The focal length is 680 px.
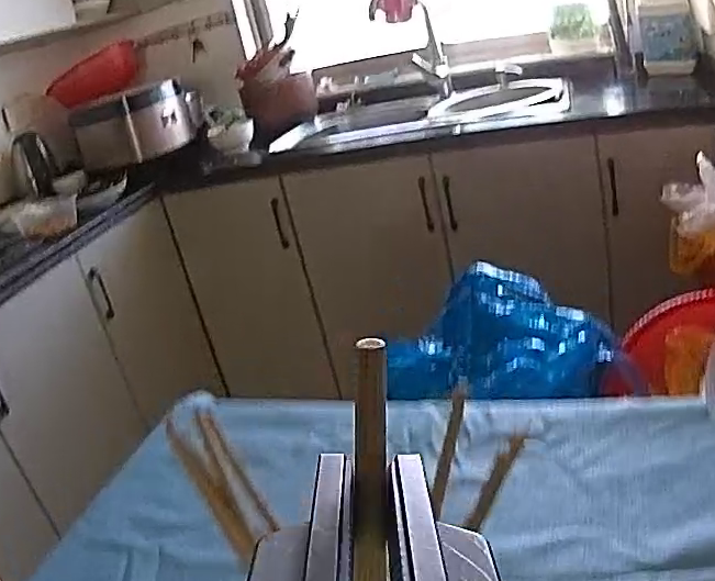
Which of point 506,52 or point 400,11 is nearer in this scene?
point 400,11

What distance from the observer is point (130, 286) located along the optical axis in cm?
157.7

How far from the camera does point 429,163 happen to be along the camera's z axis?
57.92 inches

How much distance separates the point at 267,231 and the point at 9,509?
90.0 centimetres

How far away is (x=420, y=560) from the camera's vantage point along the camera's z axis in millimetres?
89

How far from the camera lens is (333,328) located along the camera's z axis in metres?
1.744

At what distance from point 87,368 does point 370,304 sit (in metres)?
0.701

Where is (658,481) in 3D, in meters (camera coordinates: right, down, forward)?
(0.241, 0.152, 0.487)

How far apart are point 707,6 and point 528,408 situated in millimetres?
1182

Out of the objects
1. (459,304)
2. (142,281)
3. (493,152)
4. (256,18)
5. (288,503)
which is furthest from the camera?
(256,18)

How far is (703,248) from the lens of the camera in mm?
1106

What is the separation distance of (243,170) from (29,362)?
0.690m

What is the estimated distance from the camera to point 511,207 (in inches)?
57.38

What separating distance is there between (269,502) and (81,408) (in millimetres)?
978

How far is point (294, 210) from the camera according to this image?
162.3 centimetres

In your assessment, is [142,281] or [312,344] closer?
[142,281]

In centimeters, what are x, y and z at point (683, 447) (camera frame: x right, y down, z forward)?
(27.6, 13.2, 51.3)

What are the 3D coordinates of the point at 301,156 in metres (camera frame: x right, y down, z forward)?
(-0.131, -0.313, 1.557)

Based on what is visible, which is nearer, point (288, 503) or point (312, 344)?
point (288, 503)

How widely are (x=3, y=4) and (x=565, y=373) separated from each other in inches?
62.52

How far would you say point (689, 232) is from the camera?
1123 mm

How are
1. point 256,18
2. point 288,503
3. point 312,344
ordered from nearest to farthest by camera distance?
1. point 288,503
2. point 312,344
3. point 256,18

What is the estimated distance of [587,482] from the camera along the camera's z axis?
0.509 metres
